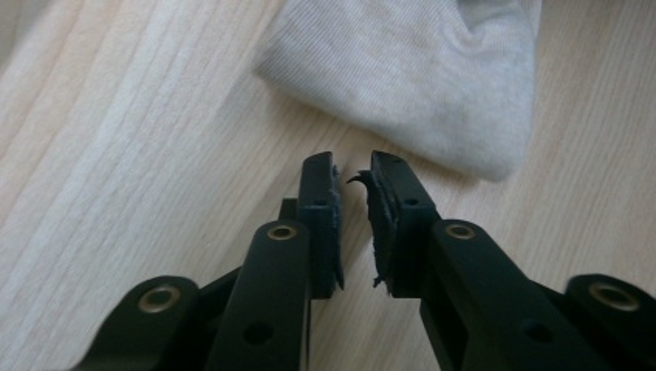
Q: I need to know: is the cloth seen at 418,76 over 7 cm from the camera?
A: Yes
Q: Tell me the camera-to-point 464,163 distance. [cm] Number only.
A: 11.2
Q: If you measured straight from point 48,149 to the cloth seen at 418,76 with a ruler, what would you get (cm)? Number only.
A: 11.6
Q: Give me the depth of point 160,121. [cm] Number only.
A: 10.8
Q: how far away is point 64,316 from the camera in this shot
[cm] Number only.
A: 9.7
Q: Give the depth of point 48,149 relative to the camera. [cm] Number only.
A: 10.2
